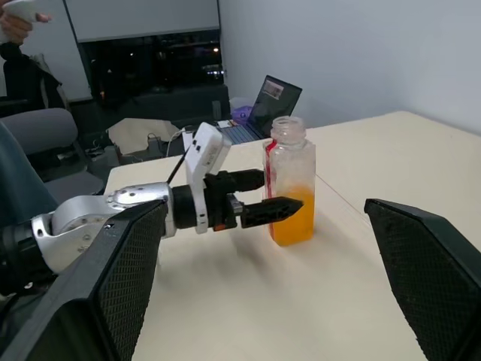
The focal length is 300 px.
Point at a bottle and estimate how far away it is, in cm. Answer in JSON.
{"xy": [289, 154], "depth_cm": 33.7}
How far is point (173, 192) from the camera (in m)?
0.315
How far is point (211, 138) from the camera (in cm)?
28.3
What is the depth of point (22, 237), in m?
0.264
